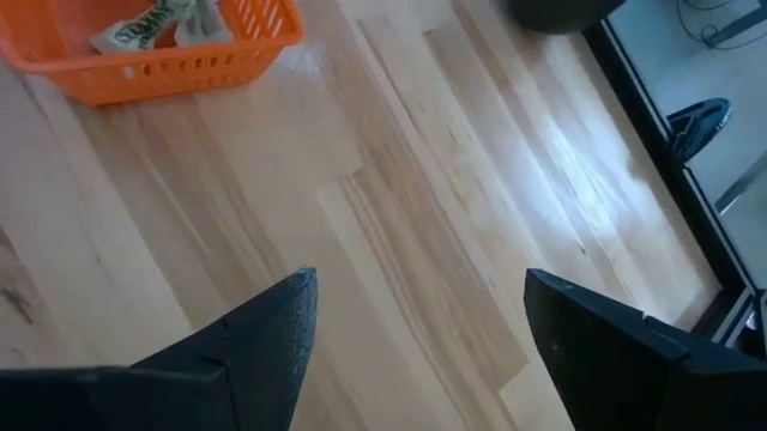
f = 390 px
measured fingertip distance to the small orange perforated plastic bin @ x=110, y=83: 16.3 centimeters.
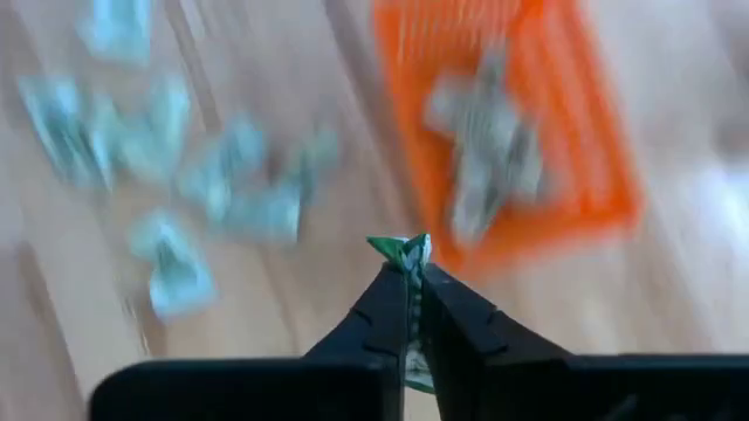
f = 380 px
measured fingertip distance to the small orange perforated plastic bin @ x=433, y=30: 17.7 centimeters.
